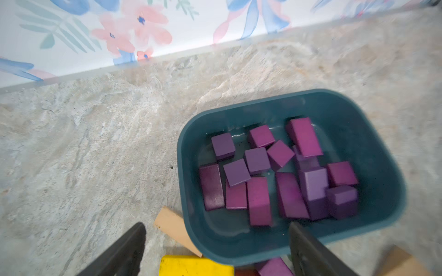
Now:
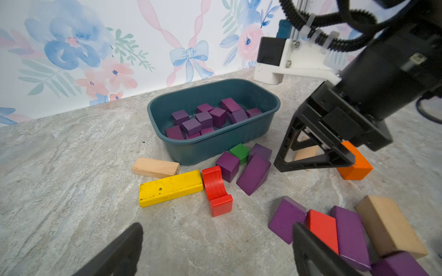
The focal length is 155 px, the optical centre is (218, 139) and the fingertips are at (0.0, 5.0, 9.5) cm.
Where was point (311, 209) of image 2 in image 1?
out of view
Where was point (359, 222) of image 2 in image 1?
out of view
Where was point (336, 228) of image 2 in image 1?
out of view
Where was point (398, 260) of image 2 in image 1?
out of view
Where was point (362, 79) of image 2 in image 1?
out of view
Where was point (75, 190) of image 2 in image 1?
[97, 226]
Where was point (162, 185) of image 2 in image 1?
[185, 272]
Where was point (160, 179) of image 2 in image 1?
[184, 260]
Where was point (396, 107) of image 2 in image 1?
out of view
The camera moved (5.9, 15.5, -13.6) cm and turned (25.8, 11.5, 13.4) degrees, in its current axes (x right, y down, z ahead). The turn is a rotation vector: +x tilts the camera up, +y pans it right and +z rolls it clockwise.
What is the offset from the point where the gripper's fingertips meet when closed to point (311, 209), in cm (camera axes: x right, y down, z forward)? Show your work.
Match in image 1: out of view, so can't triangulate
Depth by eye ≈ 20.0 cm
Right of the camera ≈ 12.1 cm
Down from the camera ≈ 8.5 cm
From the fingertips = (right, down, depth) − fingertips = (12.1, 8.5, 20.0) − (0.0, 5.0, 9.5) = (12.1, 3.5, 10.5) cm
Between the fingers? no
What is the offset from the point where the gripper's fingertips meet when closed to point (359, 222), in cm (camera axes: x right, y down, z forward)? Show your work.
Match in image 1: out of view, so can't triangulate
Depth by eye ≈ 18.9 cm
Right of the camera ≈ 17.4 cm
Down from the camera ≈ 9.4 cm
From the fingertips = (right, down, depth) − fingertips = (17.4, 9.4, 18.9) − (0.0, 5.0, 9.5) = (17.4, 4.4, 9.4) cm
Between the fingers? no
